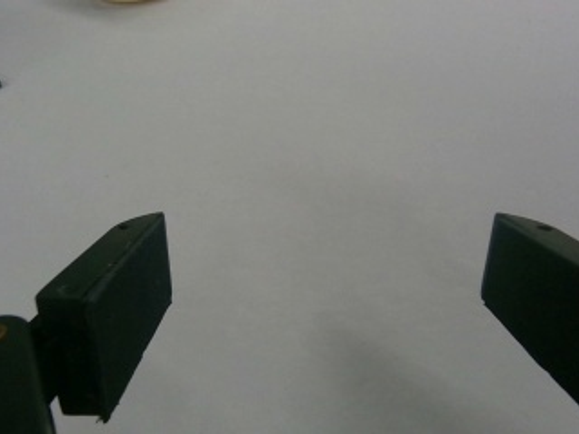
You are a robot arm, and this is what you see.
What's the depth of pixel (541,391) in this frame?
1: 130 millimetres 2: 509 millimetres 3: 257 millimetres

1: 130 millimetres

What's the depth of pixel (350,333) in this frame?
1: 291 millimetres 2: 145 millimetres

2: 145 millimetres

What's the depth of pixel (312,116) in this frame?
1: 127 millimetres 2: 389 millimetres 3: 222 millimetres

3: 222 millimetres

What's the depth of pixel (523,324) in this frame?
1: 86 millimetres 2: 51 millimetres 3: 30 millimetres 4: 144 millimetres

1: 86 millimetres

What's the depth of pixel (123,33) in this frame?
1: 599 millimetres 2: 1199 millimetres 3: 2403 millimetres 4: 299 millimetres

4: 299 millimetres

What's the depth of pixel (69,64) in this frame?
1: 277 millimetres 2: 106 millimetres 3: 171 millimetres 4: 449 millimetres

1: 277 millimetres

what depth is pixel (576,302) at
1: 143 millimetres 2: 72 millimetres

2: 72 millimetres

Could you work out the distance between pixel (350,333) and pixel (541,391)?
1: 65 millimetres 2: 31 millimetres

1: 65 millimetres

